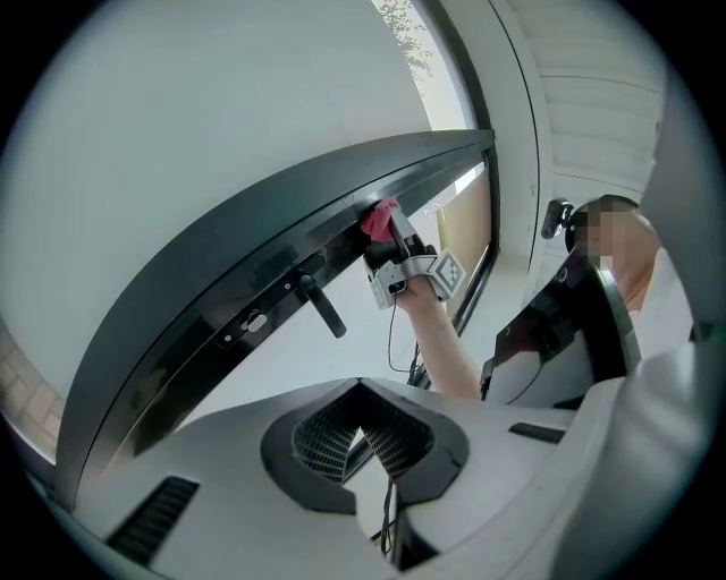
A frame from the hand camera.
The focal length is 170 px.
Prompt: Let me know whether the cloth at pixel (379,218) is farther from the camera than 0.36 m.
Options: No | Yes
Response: No

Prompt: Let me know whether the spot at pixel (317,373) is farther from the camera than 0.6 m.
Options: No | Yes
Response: No

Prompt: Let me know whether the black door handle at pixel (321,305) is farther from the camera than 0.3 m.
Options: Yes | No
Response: No

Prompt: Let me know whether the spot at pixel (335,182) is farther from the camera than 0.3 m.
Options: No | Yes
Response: No

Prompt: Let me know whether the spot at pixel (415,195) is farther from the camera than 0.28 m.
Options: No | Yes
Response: Yes

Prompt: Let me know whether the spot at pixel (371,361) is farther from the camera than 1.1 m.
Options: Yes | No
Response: No

